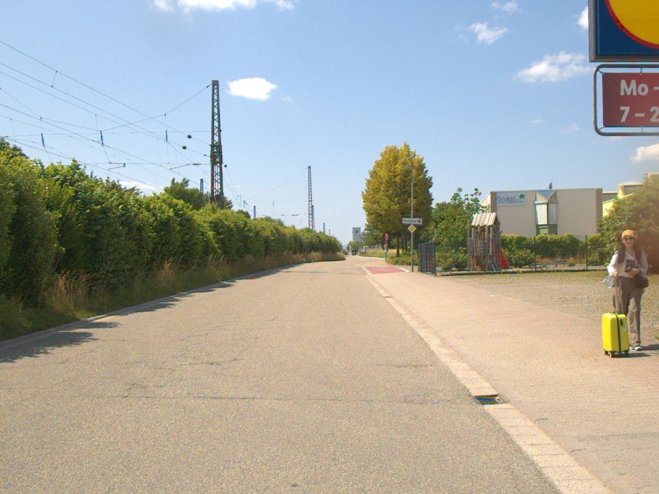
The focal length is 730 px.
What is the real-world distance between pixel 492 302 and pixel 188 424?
517 inches

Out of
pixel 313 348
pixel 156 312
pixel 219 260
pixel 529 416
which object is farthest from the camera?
pixel 219 260

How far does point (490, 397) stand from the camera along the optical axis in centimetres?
776

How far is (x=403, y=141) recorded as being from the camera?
7402 cm

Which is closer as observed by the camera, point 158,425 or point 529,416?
point 158,425

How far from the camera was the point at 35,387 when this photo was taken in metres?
8.03

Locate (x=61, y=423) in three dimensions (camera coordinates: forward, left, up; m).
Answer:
(6.31, 2.30, -1.44)

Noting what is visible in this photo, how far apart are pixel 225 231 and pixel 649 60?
102ft

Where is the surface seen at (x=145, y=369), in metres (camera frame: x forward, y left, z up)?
(9.17, 2.30, -1.46)

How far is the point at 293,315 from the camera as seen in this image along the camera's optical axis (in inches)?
651

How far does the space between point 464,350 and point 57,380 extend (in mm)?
5670

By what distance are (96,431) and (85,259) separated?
12.8m

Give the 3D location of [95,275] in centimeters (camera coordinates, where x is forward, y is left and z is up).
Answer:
(1866, 593, -69)

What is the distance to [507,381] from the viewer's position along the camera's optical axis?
8.20 metres

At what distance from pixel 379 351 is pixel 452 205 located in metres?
59.2

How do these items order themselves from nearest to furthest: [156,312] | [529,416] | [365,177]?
1. [529,416]
2. [156,312]
3. [365,177]

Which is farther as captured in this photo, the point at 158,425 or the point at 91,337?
the point at 91,337

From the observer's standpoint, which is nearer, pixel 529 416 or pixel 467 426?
pixel 467 426

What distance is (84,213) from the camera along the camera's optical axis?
60.1 feet

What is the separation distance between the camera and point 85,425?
6256 millimetres

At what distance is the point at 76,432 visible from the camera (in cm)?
600

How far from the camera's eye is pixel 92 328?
13763 millimetres

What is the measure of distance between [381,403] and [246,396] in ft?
4.71
